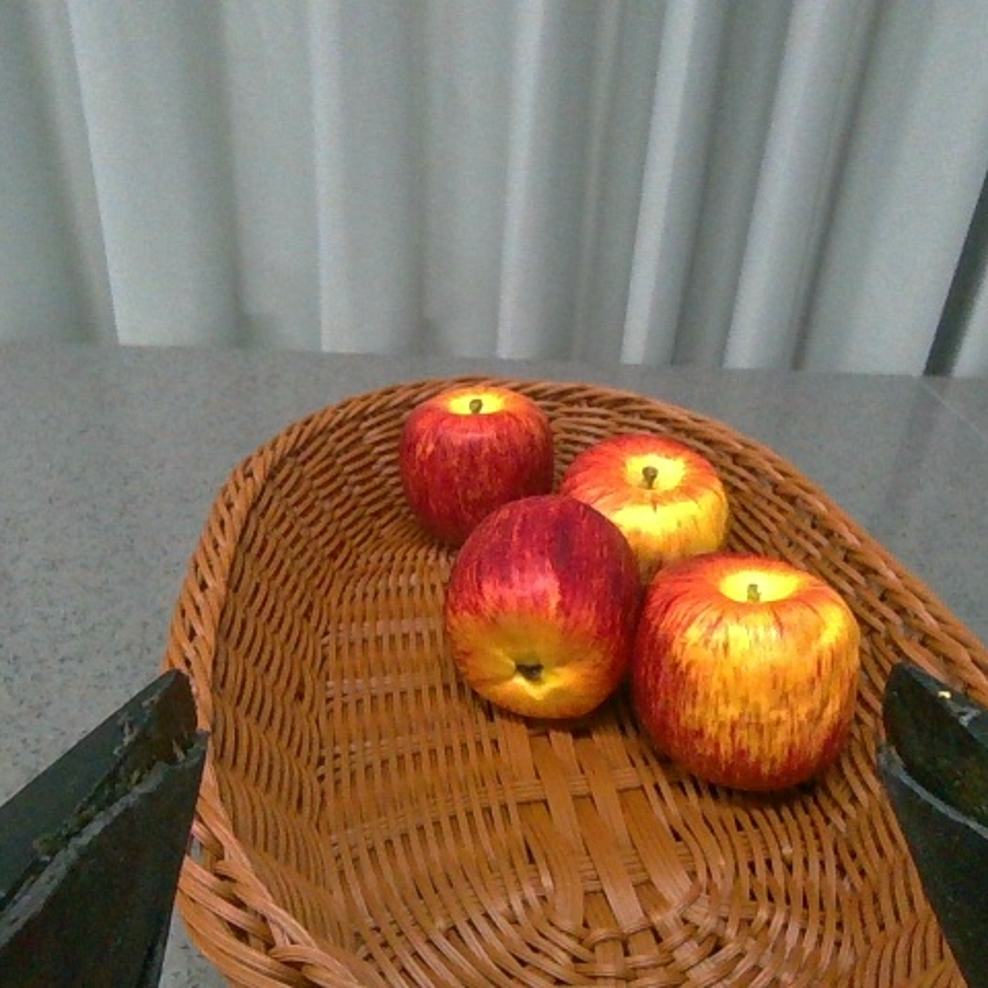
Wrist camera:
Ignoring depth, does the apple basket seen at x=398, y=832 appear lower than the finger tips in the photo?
Yes
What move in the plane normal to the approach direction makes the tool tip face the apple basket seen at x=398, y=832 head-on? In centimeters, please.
Left: 2.4 cm; down: 13.8 cm
